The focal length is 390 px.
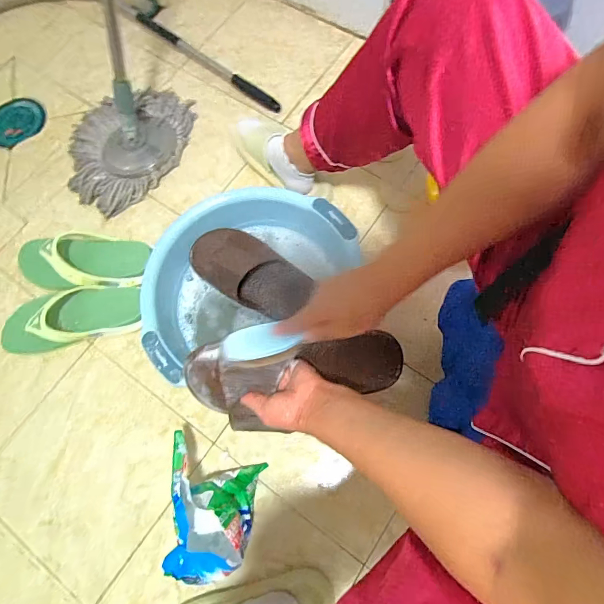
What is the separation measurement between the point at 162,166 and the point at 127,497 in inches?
25.60

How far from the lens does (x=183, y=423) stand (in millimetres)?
698

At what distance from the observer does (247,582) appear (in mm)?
599

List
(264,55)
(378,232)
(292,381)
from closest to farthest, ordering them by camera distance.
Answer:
(292,381), (378,232), (264,55)

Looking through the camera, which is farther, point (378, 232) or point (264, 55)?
point (264, 55)

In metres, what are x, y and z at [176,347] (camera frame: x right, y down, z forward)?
(-0.222, 0.080, 0.681)

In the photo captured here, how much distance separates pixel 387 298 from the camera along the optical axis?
1.270 feet

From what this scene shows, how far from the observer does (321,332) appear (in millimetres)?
437

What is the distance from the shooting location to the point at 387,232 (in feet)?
2.649

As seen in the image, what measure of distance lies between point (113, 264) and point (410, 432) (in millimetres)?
647

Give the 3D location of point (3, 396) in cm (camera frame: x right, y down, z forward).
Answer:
(-56.1, 17.8, 72.5)

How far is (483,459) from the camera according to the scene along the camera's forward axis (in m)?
0.282

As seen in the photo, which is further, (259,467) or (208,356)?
(259,467)

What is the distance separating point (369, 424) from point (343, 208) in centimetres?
57.1

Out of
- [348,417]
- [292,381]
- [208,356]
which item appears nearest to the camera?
[348,417]

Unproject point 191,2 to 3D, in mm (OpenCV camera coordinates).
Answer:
(-300, -812, 1047)

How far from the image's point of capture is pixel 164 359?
1.925 feet

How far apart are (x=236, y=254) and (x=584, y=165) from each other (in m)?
0.481

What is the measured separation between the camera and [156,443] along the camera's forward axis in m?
0.682

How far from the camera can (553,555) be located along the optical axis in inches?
8.68

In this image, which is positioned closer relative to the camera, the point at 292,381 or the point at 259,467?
the point at 292,381

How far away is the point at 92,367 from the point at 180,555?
37.8 cm

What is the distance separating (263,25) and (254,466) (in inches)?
41.66
